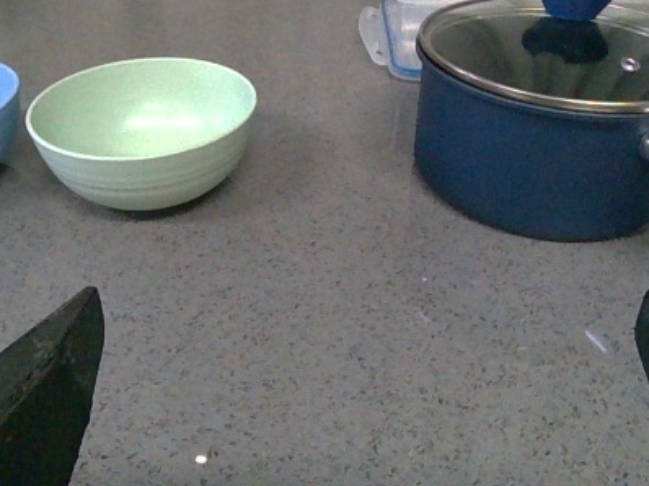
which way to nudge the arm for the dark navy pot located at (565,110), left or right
Right
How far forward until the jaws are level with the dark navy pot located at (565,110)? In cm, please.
21.4 cm
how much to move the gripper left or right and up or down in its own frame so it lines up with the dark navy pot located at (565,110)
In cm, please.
Right 12.0 cm / down 6.9 cm
